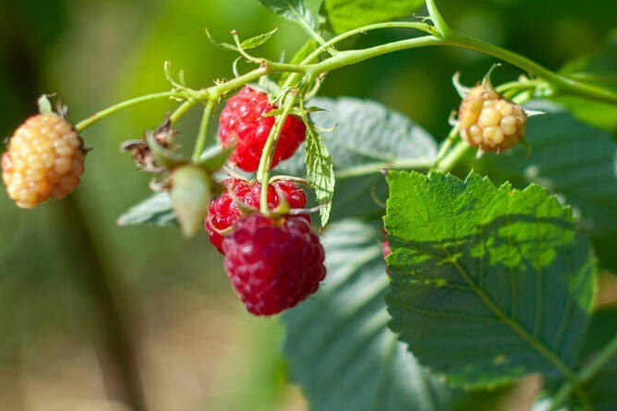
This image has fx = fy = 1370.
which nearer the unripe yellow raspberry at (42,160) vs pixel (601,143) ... the unripe yellow raspberry at (42,160)
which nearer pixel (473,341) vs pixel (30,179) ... pixel (30,179)
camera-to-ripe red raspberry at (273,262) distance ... 9.1 in
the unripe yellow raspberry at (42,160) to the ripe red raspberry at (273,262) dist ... 1.7 in
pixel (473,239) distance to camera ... 10.1 in
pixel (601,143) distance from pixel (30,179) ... 5.0 in
